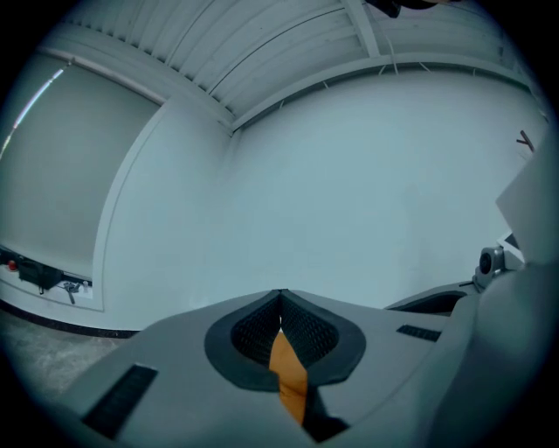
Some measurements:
Prompt: How far back from the lens is point x=244, y=207?
Response: 117.4 centimeters.

Prompt: Checking: how far is point x=323, y=151 from my camera right now?
Response: 88.3 centimeters.

Prompt: the depth at point x=274, y=102?
Response: 132.7 centimeters.

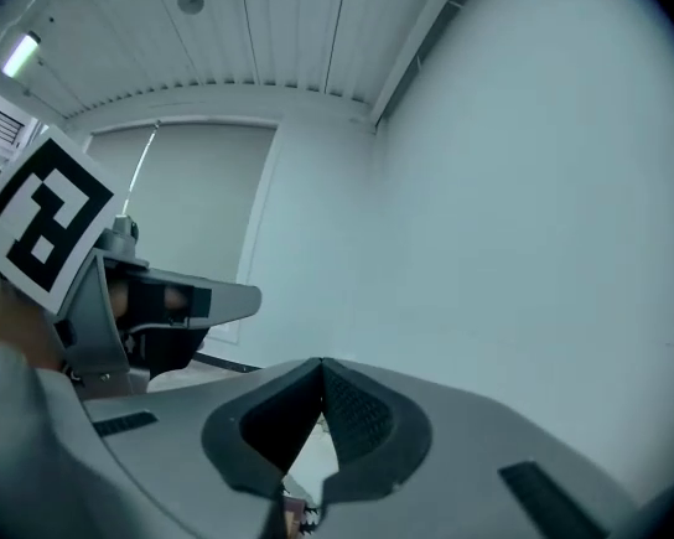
Prompt: How far back from the lens is point x=227, y=364?
Response: 147.3 centimeters.

Prompt: Checking: how far is point x=450, y=133 from my camera right now?
Response: 79.7 centimeters.

Prompt: the depth at point x=232, y=229?
Response: 156.9 centimeters.

